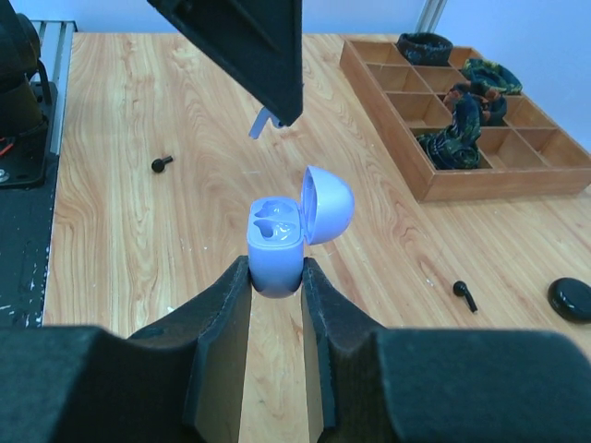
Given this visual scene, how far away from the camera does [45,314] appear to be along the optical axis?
292mm

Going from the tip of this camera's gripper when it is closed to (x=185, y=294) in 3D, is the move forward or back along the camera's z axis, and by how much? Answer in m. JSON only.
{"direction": "forward", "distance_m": 0.173}

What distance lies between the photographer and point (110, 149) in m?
0.428

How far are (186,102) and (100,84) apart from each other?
0.423 feet

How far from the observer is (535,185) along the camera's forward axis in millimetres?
465

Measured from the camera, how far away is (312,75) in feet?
2.033

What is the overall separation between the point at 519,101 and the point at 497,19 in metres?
0.207

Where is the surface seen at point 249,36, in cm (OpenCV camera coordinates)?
(-1.9, -8.3, 16.1)

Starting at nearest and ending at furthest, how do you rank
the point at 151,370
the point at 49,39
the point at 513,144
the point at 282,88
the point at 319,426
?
the point at 151,370
the point at 319,426
the point at 282,88
the point at 513,144
the point at 49,39

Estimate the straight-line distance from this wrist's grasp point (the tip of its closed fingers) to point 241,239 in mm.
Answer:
227

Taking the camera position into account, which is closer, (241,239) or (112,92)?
(241,239)

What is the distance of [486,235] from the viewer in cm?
42.6

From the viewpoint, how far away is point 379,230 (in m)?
0.407

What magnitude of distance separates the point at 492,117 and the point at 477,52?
10.12 inches

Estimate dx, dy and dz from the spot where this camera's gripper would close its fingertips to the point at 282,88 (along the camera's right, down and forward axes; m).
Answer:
(0.001, -0.085, 0.029)

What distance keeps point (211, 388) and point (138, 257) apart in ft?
0.978

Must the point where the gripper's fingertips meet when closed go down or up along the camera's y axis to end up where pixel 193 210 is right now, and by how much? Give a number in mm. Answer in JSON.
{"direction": "up", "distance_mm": 28}

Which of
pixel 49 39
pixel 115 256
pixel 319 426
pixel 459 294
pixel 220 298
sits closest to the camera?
pixel 319 426

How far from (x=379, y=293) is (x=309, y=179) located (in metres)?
0.245

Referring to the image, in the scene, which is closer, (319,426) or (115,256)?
(319,426)

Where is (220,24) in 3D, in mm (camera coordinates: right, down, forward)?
(-32, -85, 155)

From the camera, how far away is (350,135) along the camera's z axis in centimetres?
52.0

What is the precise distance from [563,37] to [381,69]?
290 millimetres

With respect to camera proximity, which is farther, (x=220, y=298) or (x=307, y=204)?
(x=307, y=204)

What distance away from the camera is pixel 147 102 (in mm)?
499

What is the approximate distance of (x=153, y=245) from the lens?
350 mm

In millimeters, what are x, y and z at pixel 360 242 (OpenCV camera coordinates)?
(74, 25, 391)
